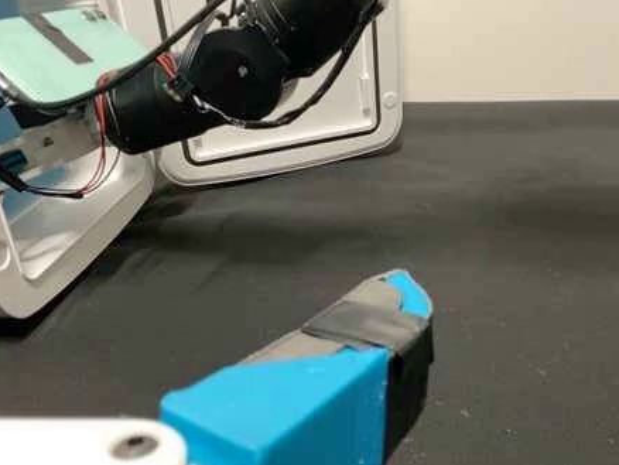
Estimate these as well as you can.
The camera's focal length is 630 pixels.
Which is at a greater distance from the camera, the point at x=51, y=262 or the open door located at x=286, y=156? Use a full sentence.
Between the point at x=51, y=262 and the open door located at x=286, y=156, the greater distance from the camera belongs to the open door located at x=286, y=156.
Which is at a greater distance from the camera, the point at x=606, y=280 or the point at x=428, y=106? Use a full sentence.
Between the point at x=606, y=280 and the point at x=428, y=106, the greater distance from the camera belongs to the point at x=428, y=106.
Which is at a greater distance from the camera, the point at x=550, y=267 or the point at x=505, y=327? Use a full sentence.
Between the point at x=550, y=267 and the point at x=505, y=327, the greater distance from the camera belongs to the point at x=550, y=267.
